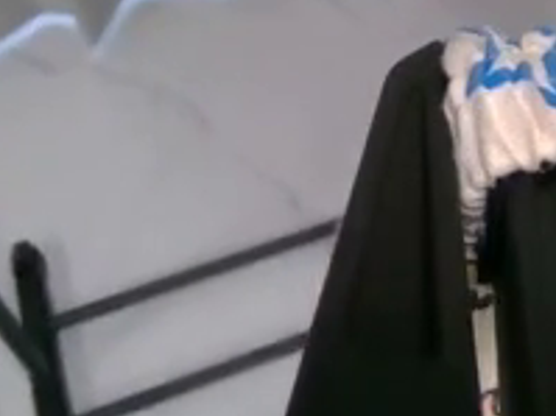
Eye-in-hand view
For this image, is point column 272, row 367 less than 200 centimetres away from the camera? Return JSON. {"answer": true}
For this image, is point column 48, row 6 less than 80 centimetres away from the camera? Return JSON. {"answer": false}
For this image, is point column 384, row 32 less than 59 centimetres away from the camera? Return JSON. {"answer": false}
